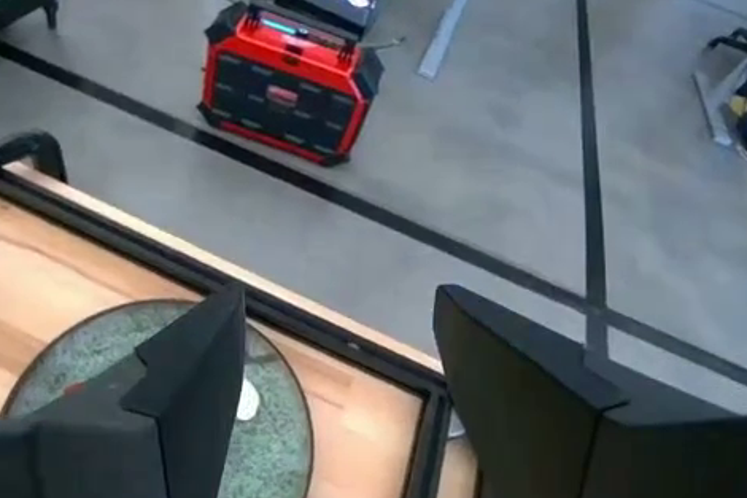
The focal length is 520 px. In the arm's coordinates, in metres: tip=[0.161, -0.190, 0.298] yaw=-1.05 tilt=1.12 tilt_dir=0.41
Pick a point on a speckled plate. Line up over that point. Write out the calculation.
Speckled plate: at (270, 455)
Going straight down, the gripper lands: below the picture
Offset right in the picture ≈ 0.036 m
Offset up in the picture ≈ 0.066 m
Picture right, in the arm's axes = (cos(yaw), sin(yaw)) = (cos(-1.05), sin(-1.05)) = (0.498, -0.867)
Picture up, in the arm's axes = (-sin(yaw), cos(yaw)) = (0.867, 0.498)
Move = offset right × picture right + offset up × picture up = 0.036 × (0.498, -0.867) + 0.066 × (0.867, 0.498) = (0.075, 0.002) m
Goal = tip + move = (0.161, -0.190) + (0.075, 0.002) = (0.236, -0.188) m
Distance to move = √(0.075² + 0.002²) = 0.075 m
Lined up already (within 0.02 m)? 0.075 ≥ 0.02, so no
